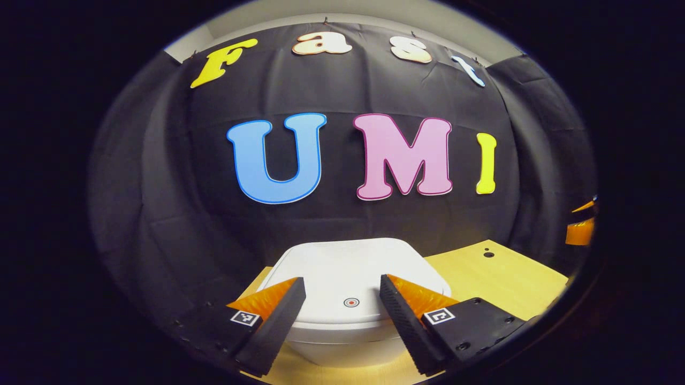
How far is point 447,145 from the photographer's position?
0.51 metres

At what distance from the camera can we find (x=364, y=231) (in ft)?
1.94

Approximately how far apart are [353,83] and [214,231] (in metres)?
0.83

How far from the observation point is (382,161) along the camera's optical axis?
1.708 feet

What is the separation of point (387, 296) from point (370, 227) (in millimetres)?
477

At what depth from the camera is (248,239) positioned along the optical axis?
1.887ft

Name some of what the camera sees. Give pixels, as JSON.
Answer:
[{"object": "bench", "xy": [509, 278]}]

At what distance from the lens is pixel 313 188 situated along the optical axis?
530 mm

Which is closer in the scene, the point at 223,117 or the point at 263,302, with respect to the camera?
the point at 263,302

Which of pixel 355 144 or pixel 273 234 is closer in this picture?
pixel 355 144

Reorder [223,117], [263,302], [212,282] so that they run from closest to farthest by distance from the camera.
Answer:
[263,302]
[223,117]
[212,282]

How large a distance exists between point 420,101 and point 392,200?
425mm

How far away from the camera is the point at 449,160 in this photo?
20.72 inches

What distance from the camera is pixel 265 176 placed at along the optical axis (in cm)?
50.8

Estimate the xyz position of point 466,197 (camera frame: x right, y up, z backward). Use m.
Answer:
(0.512, 0.007, -0.573)

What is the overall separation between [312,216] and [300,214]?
0.04 meters

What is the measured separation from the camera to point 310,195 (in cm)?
53.9

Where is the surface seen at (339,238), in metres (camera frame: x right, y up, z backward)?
(-0.013, -0.163, -0.593)
